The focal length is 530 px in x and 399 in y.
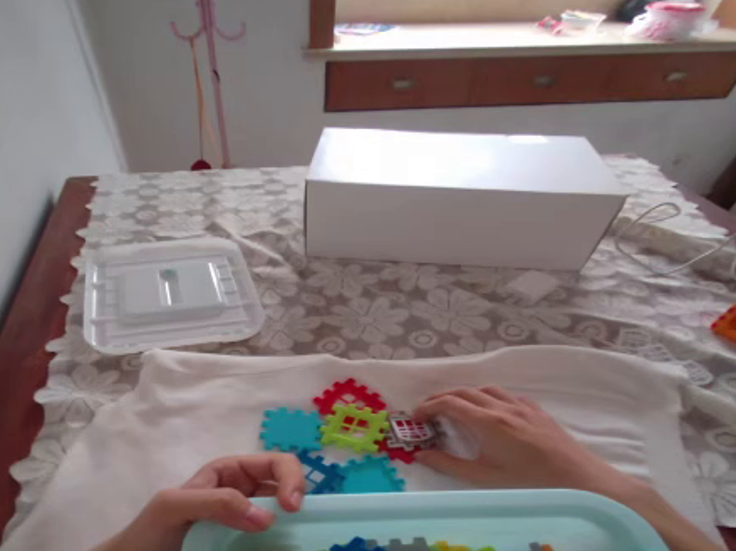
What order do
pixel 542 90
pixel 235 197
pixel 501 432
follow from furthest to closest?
1. pixel 542 90
2. pixel 235 197
3. pixel 501 432

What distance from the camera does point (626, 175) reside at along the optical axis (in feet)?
3.469

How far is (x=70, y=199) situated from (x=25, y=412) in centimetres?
52.2

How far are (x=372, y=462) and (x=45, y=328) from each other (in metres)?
0.395

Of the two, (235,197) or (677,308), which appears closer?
(677,308)

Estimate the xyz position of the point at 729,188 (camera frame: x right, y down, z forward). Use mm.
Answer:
(1603, -472, 2814)

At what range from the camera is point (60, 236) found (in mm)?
713

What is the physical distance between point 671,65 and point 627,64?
0.628 ft

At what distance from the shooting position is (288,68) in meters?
1.753

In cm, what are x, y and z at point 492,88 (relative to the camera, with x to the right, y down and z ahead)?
(40.5, -81.2, 214.7)

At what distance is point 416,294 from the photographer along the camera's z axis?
64.0cm

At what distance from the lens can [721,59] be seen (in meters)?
2.270

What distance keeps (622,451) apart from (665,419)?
6.5cm

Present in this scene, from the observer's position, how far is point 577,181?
675mm

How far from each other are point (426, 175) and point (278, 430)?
16.32 inches

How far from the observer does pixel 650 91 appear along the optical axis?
235.1 centimetres

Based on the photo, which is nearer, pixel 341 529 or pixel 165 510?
pixel 165 510

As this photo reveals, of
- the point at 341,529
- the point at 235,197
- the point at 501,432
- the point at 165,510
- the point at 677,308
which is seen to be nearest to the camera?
the point at 165,510

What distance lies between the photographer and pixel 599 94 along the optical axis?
231.2 cm

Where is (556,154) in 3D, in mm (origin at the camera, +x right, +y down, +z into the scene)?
(222, -183, 744)

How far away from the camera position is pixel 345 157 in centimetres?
69.6

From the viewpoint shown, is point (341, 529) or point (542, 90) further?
point (542, 90)

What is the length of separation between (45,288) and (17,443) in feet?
0.935
